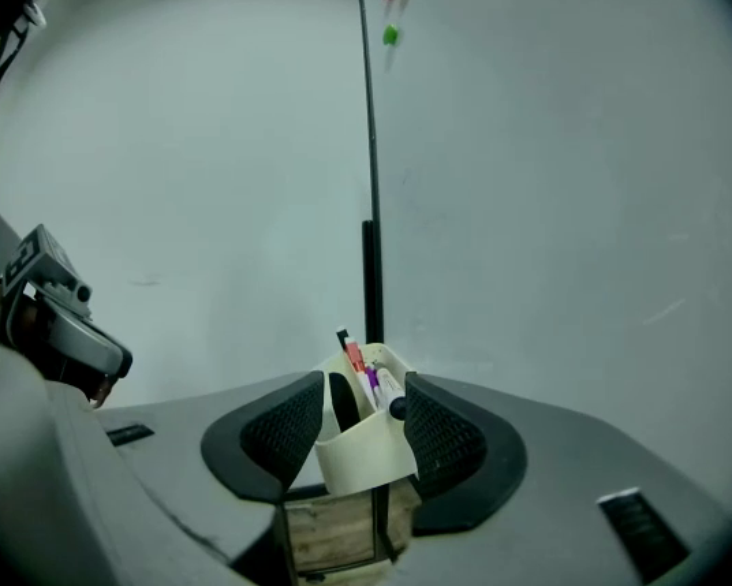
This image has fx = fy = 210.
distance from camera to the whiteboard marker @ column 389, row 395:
0.144 m
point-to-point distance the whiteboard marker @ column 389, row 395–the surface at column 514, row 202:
0.143 m
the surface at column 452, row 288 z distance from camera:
0.137 m
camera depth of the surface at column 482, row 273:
0.110 m
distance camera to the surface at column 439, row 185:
0.135 m
